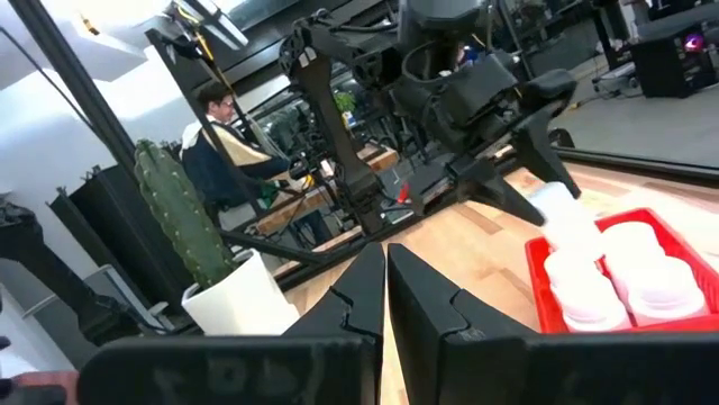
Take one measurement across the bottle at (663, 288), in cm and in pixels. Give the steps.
Real size ≈ 3.3 cm
Edge pixels: (658, 268), (672, 320)
Size in the image = √((672 - 658)² + (320 - 268)²) = 54 px
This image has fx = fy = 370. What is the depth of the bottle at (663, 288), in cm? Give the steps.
Depth = focal length · real size / size in the image = 370 · 3.3 / 54 = 22.6 cm
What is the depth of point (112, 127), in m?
0.684
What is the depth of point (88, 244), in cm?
339.8
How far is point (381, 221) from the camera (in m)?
0.773
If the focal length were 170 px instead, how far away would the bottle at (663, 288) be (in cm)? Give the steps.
Depth = focal length · real size / size in the image = 170 · 3.3 / 54 = 10.4 cm
